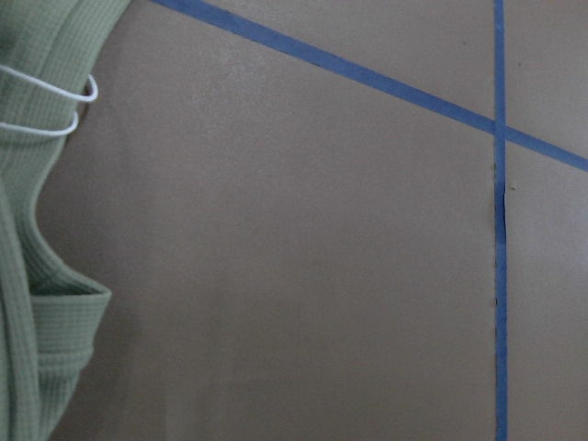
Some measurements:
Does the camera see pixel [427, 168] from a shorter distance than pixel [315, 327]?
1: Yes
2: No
2
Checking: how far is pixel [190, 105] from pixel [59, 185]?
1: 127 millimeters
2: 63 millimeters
2
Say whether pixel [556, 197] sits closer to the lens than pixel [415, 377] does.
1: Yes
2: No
2
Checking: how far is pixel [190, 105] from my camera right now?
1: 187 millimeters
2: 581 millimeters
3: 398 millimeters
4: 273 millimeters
1
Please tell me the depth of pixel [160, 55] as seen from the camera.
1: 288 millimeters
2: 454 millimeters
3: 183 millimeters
3
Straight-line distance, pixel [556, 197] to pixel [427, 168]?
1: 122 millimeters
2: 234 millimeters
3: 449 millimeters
1
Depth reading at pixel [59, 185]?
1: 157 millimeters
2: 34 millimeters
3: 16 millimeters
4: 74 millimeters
1
